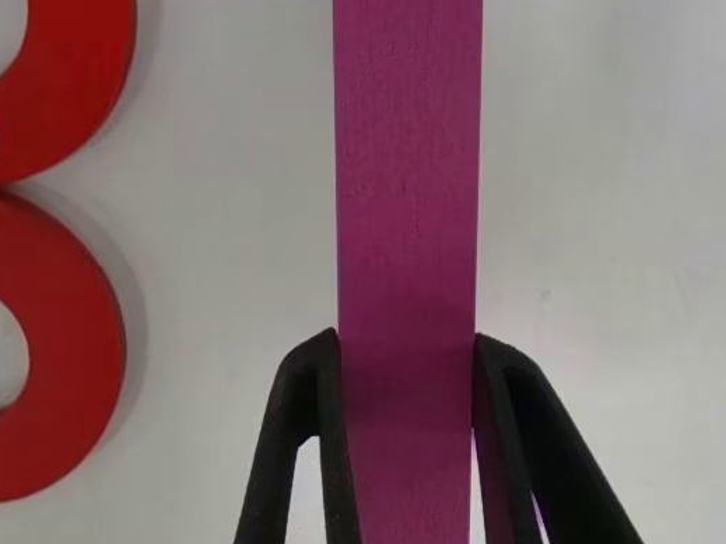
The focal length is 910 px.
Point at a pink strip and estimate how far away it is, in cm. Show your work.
Position in the image: (404, 304)
Edges: (339, 298), (474, 298)
Size in pixels = 474 − 339 = 135 px
Physical size ≈ 1.8 cm
Distance from the camera = focal length × physical size ÷ size in pixels = 910 × 1.8 ÷ 135 = 12.1 cm
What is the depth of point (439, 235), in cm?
11.9
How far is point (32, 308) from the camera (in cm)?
19.4
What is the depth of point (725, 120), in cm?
19.9
